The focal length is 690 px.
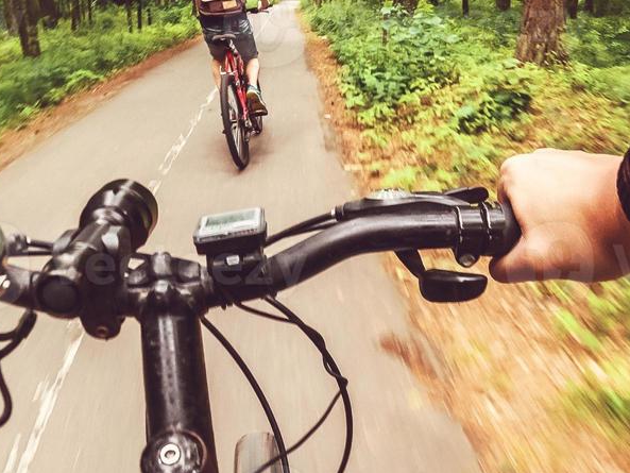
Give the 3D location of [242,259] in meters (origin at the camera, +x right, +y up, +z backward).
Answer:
(-0.13, -0.05, -1.29)

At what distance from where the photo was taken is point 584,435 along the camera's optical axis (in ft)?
11.2

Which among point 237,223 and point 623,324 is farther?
point 623,324

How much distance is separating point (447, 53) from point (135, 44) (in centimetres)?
1237

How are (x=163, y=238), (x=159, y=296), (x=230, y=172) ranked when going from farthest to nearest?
(x=230, y=172)
(x=163, y=238)
(x=159, y=296)

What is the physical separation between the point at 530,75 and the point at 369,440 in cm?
675

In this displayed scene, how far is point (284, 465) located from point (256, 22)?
30281mm

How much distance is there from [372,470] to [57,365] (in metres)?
2.23

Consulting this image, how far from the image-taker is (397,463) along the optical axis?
337 cm

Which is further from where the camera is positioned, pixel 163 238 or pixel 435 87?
pixel 435 87

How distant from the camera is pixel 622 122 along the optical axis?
23.9 feet

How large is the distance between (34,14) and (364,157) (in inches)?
683

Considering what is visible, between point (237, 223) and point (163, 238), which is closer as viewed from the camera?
point (237, 223)

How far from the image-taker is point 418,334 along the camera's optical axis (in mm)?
4565

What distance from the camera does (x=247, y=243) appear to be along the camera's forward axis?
1.29 m

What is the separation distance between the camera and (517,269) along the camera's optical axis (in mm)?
1251

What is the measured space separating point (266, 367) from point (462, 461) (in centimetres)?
141

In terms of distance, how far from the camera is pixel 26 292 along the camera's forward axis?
121 cm

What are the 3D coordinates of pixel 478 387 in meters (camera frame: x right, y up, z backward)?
(0.97, -0.90, -3.95)

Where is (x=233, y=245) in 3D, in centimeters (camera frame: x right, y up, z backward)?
(-15, -2, -128)

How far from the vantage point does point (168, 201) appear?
7.20 meters

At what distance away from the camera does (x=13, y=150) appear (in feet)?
32.9

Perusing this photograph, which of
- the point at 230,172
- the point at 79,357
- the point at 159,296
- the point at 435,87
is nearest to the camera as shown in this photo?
the point at 159,296
